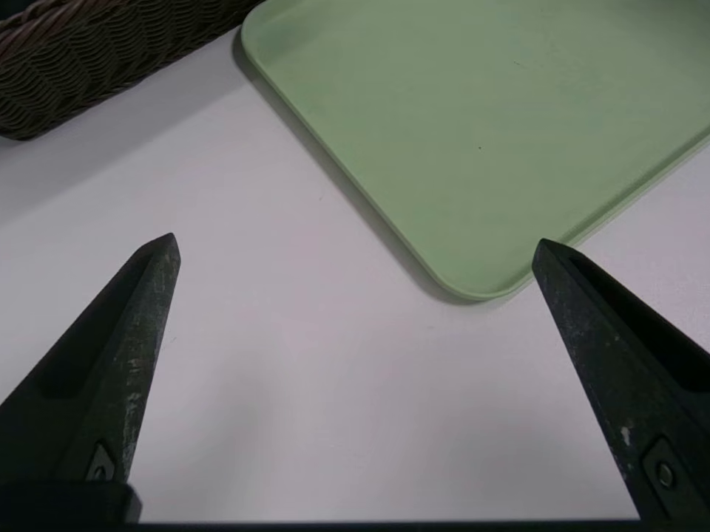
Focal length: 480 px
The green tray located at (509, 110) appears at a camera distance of 33.6 cm.
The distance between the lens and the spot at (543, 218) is 30.9 cm.
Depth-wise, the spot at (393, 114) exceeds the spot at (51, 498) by 27.2 cm.
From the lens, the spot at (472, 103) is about 33.6 cm away.
